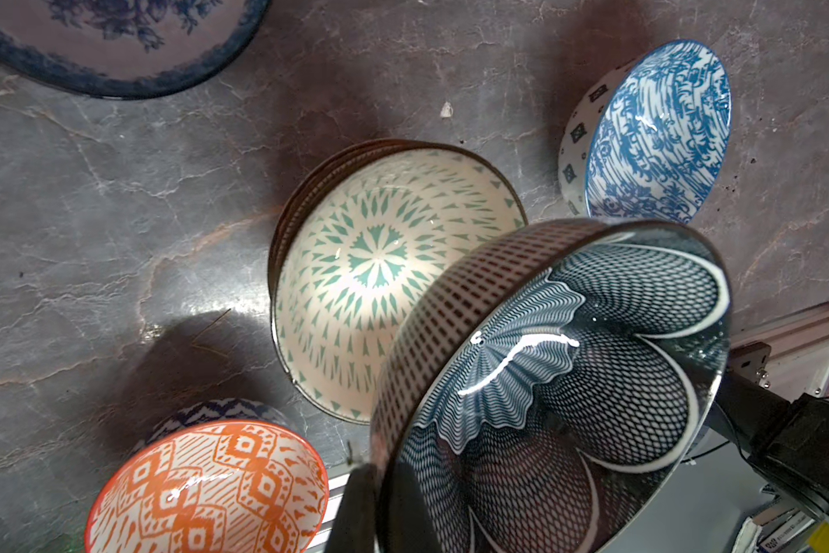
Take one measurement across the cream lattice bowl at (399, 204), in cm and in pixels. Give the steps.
True size ~ 10.1 cm
Edges: (285, 366), (456, 148)
Apparent size = sqrt((456 - 285)**2 + (366 - 148)**2) = 277 px
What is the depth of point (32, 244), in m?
0.187
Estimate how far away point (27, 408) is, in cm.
20.9
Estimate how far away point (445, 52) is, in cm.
22.8
